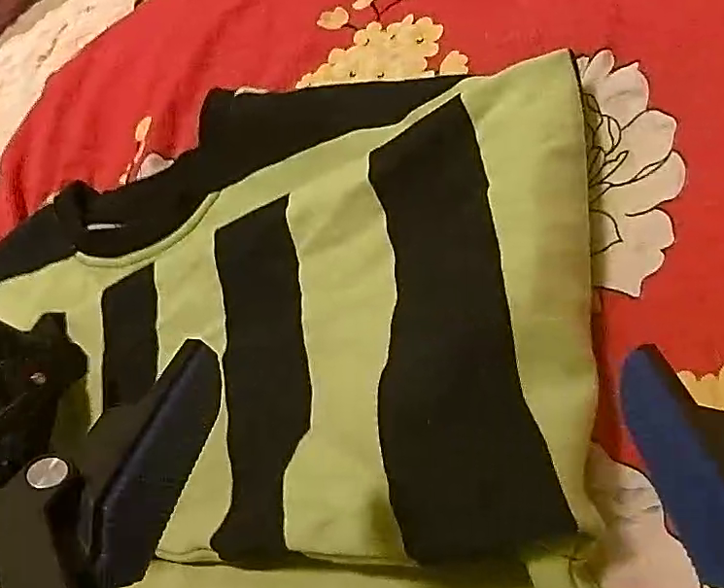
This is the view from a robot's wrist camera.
**Depth to the spot at pixel [338, 193], please.
(a) 23.6 centimetres
(b) 39.7 centimetres**
(a)

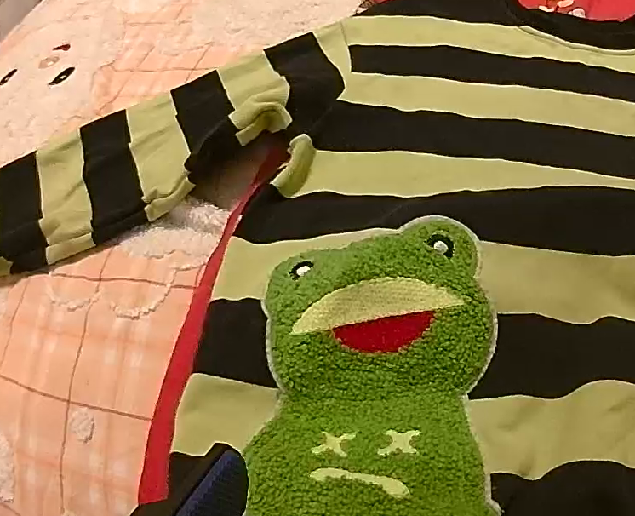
**Depth to the peach quilt at [31, 319], please.
(a) 32.6 centimetres
(b) 22.2 centimetres**
(a)

